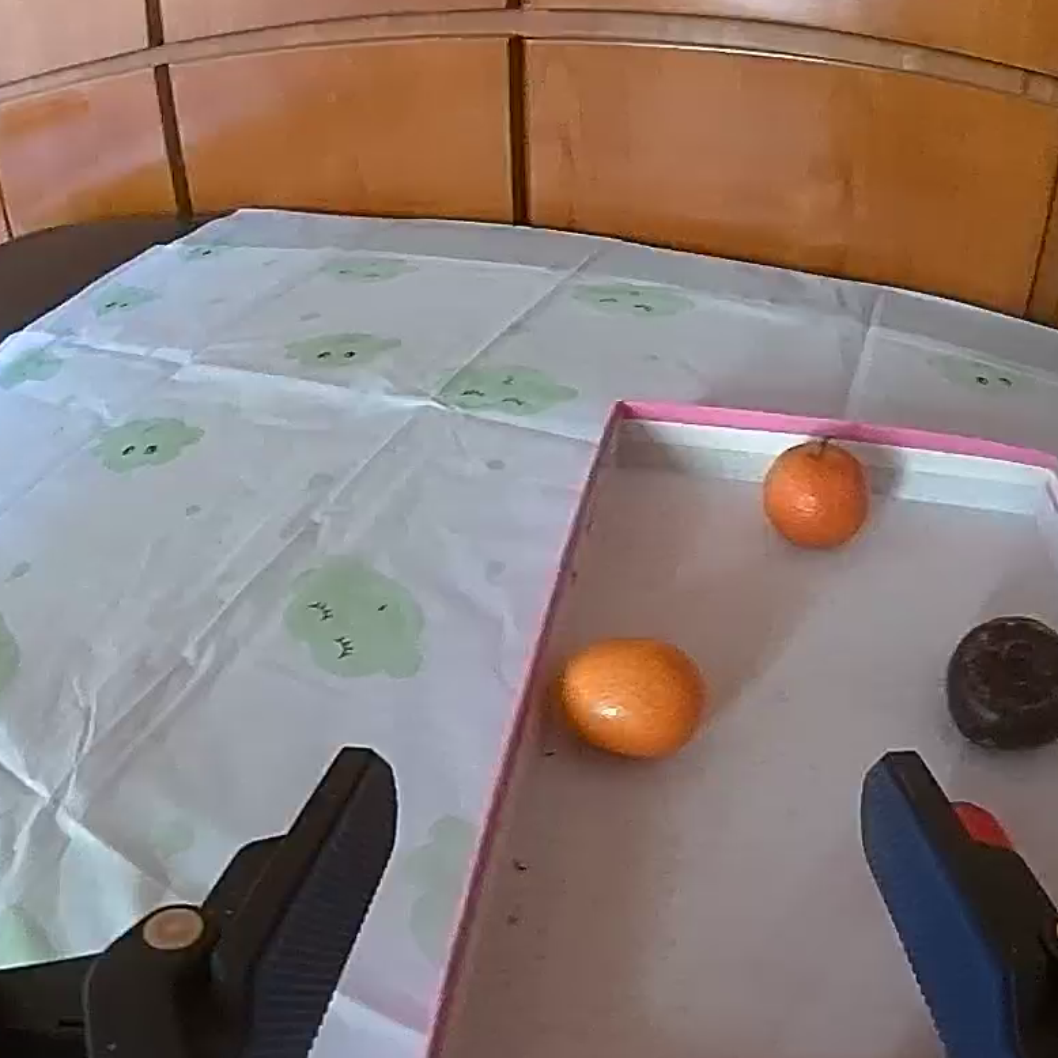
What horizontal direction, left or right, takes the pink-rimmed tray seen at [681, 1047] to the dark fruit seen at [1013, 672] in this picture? right
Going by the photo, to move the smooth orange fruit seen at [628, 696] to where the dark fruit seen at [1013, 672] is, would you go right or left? right
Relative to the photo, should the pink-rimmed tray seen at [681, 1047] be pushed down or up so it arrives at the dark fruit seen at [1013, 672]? up
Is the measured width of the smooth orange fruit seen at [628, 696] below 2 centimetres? no
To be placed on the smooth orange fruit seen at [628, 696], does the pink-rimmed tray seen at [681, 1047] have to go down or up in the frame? up
